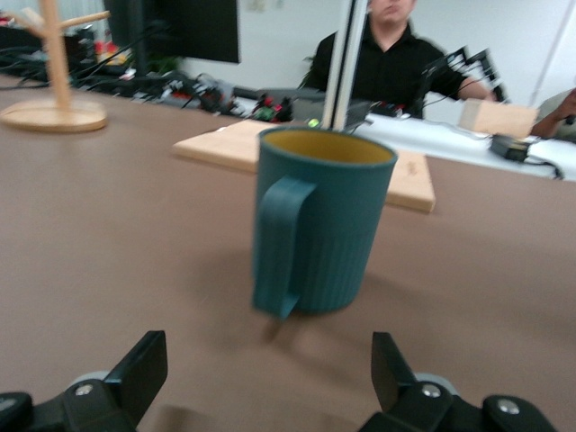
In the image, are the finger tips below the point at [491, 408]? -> no
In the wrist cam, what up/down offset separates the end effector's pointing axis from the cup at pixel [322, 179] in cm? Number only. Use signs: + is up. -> 8.1
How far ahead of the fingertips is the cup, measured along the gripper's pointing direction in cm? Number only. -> 1.2
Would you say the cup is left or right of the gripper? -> right
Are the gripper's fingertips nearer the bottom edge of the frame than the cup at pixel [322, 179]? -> yes
